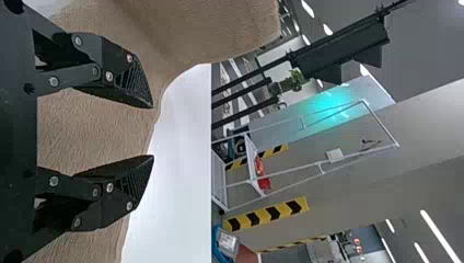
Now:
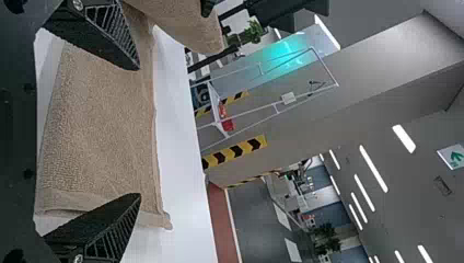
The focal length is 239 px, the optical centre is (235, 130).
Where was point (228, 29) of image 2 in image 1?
[269, 79]
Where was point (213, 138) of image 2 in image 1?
[248, 196]
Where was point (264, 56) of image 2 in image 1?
[307, 108]
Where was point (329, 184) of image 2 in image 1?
[381, 249]
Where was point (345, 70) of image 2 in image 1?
[405, 127]
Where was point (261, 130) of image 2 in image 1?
[302, 192]
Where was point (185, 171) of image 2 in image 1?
out of view
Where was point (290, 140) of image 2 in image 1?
[338, 206]
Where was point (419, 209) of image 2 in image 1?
out of view
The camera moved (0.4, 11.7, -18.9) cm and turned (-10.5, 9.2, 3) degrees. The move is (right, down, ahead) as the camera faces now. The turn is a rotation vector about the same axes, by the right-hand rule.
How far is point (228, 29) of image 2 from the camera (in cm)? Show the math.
In image 1: (269, 79)
Lens distortion: small
With the camera's turn undone = (269, 79) rotated by (10.5, -9.2, -3) degrees = (227, 31)
Shift in y = 31 - 29 = 2 px, too small to triangulate
Depth ≈ 251.7 cm
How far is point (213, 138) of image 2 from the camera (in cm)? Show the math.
In image 1: (248, 196)
Lens distortion: small
With the camera's turn undone = (248, 196) rotated by (10.5, -9.2, -3) degrees = (212, 151)
Shift in y = 151 - 138 = 13 px
Pixels from centre = 151 - 130 = 21 px
Depth = (focal length * move down - pixels from centre * move ahead) / shift = (239 * 11.7 - 21 * (-18.9)) / 13 = (2796.3 - (-396.9)) / 13 = 3193.2 / 13 = 245.6 cm
